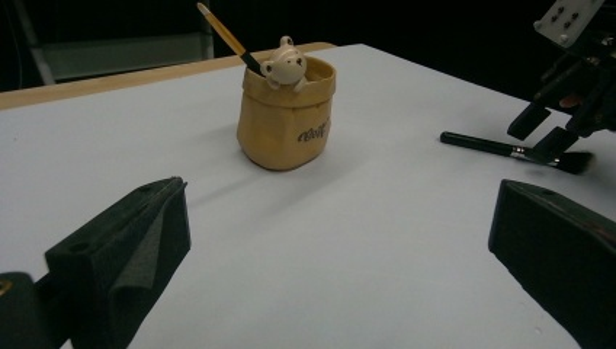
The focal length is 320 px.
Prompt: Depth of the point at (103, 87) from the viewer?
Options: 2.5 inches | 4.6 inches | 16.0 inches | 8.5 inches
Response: 16.0 inches

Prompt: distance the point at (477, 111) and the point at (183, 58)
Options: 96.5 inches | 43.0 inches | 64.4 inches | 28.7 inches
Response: 64.4 inches

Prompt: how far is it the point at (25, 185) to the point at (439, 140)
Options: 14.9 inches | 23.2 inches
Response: 14.9 inches

